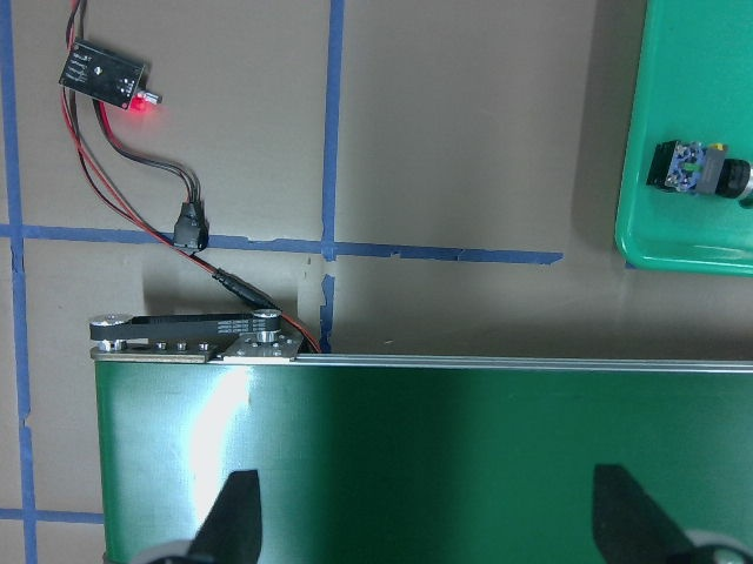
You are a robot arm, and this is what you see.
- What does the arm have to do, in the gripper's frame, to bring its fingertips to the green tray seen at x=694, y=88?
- right 0.226 metres, up 0.177 metres, forward 0.280 metres
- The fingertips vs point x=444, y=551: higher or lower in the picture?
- higher
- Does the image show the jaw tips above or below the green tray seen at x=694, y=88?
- below
